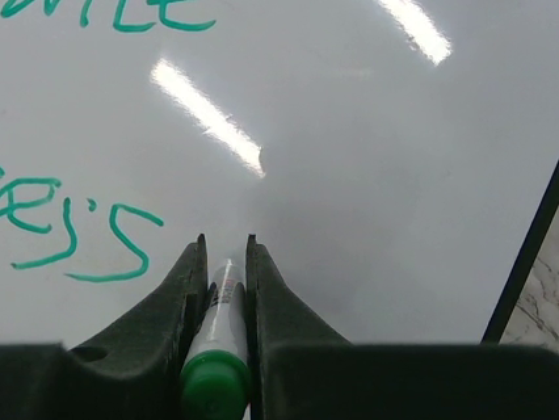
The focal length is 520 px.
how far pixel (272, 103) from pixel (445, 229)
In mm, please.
About 78mm
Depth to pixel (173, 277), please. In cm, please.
About 12.2cm
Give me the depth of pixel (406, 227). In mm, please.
About 192mm
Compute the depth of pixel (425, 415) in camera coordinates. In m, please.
About 0.033m
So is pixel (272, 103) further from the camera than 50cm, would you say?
No
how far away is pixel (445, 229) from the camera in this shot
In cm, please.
About 19.1cm
